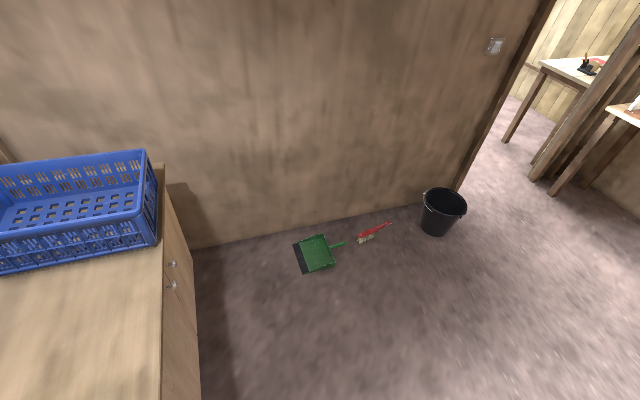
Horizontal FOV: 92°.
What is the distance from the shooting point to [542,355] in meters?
1.66

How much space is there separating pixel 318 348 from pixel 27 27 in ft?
5.70

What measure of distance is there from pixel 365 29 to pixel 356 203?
1140 mm

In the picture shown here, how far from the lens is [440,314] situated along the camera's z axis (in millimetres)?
1783

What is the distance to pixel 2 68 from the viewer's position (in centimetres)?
105.5

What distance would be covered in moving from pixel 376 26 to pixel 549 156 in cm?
206.1

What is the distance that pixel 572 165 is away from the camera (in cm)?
240.2

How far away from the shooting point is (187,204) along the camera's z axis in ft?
5.62

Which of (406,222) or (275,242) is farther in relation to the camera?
(406,222)

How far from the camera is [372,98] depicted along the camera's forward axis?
163.2 centimetres

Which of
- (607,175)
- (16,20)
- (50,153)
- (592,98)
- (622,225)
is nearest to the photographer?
(16,20)

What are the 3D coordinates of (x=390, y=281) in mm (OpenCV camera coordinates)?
(437, 506, 1917)

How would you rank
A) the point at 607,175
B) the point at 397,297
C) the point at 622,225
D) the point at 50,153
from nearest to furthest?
the point at 50,153 → the point at 397,297 → the point at 622,225 → the point at 607,175

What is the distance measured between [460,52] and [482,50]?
142 mm

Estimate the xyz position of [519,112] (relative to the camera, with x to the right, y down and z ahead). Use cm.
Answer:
(190.5, -83.6, 295.1)

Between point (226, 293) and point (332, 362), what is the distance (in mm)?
701

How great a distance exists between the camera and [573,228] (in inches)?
93.03

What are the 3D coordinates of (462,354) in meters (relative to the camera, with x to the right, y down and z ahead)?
(0.752, 0.815, 1.631)

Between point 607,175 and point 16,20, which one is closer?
point 16,20

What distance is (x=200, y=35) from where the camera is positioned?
1180 mm

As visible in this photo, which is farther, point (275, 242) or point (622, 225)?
point (622, 225)

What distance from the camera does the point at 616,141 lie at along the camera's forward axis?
2.42m

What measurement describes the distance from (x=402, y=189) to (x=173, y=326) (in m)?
1.71
